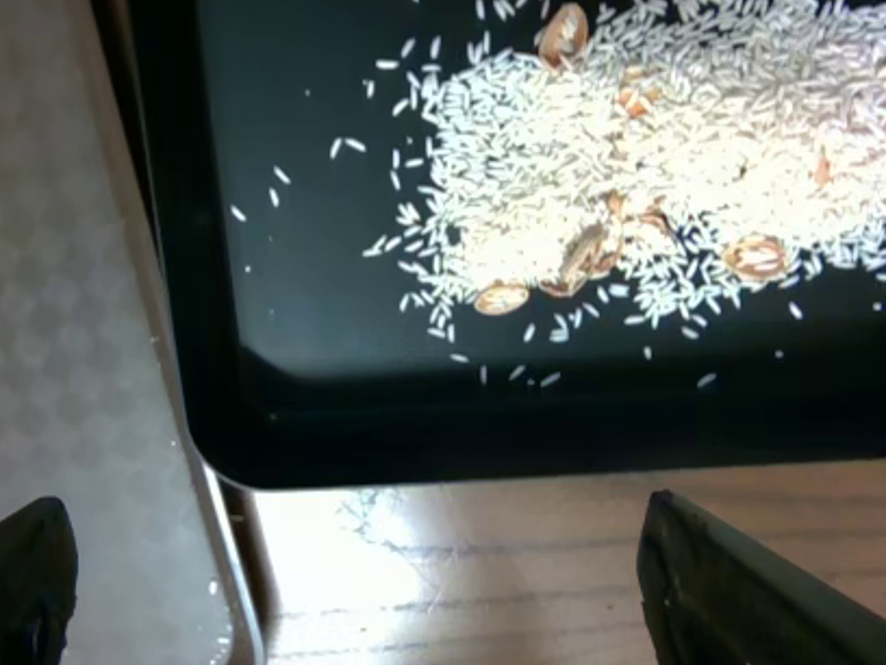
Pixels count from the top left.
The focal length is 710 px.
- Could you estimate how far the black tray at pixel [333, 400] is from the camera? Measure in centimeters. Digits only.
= 25.6
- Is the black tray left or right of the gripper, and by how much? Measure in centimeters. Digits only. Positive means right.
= -0.4
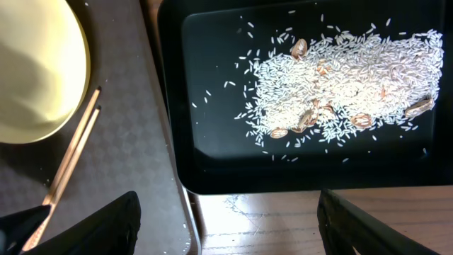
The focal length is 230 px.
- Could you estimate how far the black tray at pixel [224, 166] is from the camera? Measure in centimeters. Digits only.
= 25.8
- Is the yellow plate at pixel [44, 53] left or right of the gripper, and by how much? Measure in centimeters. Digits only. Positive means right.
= -19.7
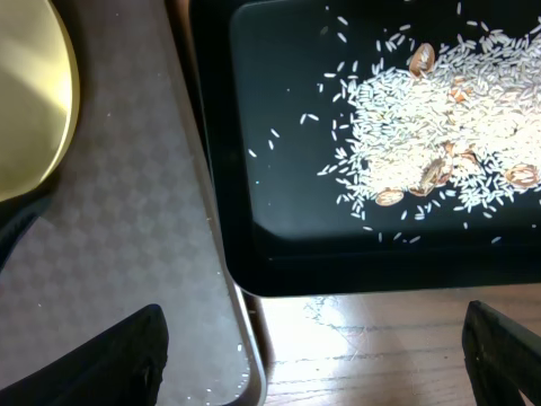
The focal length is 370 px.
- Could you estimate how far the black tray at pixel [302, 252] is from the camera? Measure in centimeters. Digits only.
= 25.5
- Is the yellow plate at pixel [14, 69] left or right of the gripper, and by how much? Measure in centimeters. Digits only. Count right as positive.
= -19.6
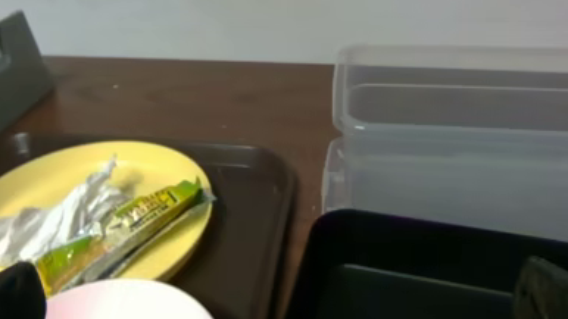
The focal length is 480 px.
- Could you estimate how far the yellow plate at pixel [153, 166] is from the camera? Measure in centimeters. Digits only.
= 40.7
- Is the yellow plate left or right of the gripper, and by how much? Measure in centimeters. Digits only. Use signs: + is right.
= -10.0
